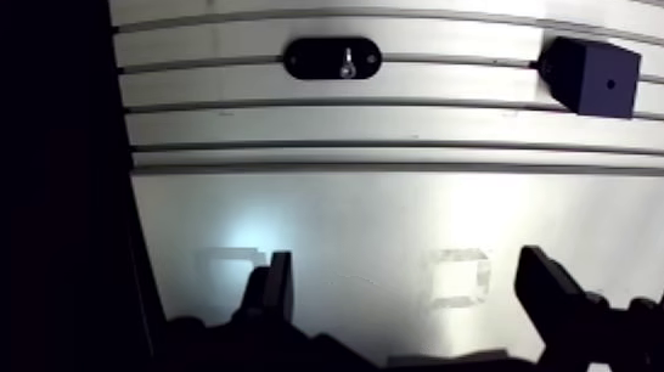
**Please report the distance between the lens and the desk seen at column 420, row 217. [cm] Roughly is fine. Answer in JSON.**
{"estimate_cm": 56}

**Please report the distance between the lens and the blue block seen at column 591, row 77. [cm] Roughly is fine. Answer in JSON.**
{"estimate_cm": 42}

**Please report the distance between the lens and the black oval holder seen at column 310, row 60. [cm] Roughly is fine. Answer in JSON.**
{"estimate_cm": 48}

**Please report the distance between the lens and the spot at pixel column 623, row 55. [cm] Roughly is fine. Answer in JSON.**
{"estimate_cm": 41}

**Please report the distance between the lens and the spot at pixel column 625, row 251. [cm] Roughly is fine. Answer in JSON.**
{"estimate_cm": 58}

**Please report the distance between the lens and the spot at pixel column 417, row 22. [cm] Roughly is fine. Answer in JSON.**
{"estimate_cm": 47}

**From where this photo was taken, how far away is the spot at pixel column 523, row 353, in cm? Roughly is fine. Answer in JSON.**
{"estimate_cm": 66}

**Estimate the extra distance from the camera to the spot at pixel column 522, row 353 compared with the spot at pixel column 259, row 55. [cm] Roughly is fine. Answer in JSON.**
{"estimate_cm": 17}

